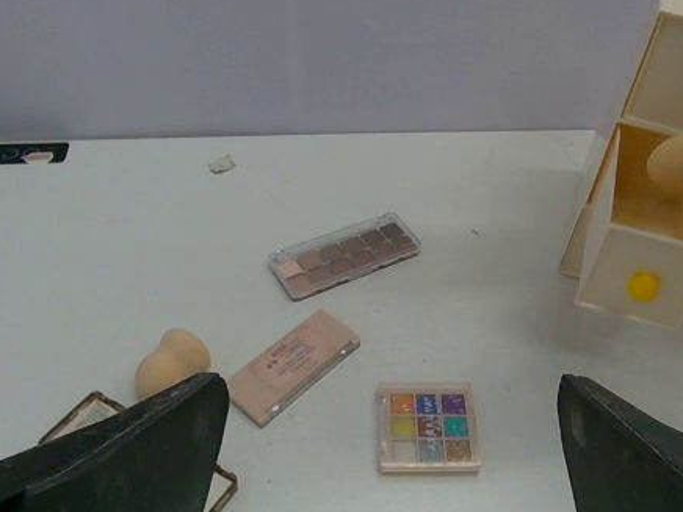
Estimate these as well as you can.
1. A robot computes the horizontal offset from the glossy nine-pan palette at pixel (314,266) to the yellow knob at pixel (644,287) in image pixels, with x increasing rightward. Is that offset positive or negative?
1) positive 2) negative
1
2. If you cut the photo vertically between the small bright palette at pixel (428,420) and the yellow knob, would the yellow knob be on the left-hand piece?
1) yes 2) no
2
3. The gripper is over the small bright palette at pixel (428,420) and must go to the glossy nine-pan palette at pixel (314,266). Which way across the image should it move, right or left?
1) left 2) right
1
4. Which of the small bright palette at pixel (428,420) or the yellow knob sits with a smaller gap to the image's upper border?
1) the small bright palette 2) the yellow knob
2
